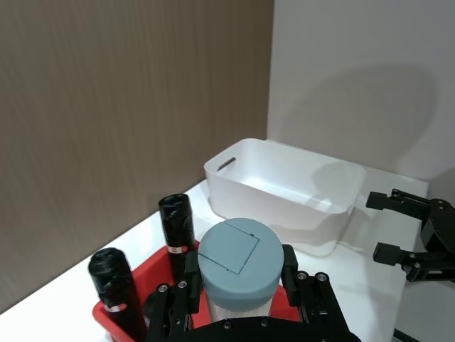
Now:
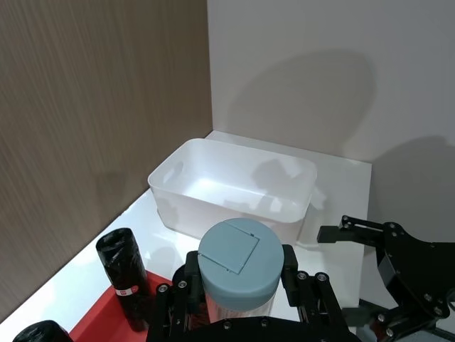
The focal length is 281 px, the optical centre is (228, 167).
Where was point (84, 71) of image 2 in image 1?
[165, 66]
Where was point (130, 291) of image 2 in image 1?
[180, 249]
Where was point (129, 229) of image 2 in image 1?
[186, 196]
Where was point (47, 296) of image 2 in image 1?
hidden
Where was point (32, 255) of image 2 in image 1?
[103, 214]
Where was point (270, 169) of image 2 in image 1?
[319, 172]
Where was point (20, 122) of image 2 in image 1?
[113, 100]
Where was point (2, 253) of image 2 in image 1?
[83, 205]
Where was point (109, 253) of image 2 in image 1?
[169, 209]
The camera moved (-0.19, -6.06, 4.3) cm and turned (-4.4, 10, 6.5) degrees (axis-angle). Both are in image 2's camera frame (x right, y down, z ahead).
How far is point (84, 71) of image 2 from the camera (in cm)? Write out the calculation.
In image 1: (165, 66)
Lens distortion: small
Corrected for the turn = (165, 66) rotated by (4.4, -10, -6.5) degrees = (94, 45)
Disparity in y = 45 − 71 = -26 px
Pixels from centre = 45 − 167 = -122 px
Depth = (focal length × move down − pixels from centre × move ahead) / disparity = (281 × (-6.06) − (-122) × 4.3) / (-26) = (-1702.86 − (-524.6)) / (-26) = -1178.26 / (-26) = 45.3 cm
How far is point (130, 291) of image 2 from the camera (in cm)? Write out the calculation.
In image 1: (180, 249)
Lens distortion: small
Corrected for the turn = (180, 249) rotated by (4.4, -10, -6.5) degrees = (138, 237)
Disparity in y = 237 − 291 = -54 px
Pixels from centre = 237 − 167 = 70 px
Depth = (focal length × move down − pixels from centre × move ahead) / disparity = (281 × (-6.06) − 70 × 4.3) / (-54) = (-1702.86 − 301) / (-54) = -2003.86 / (-54) = 37.1 cm
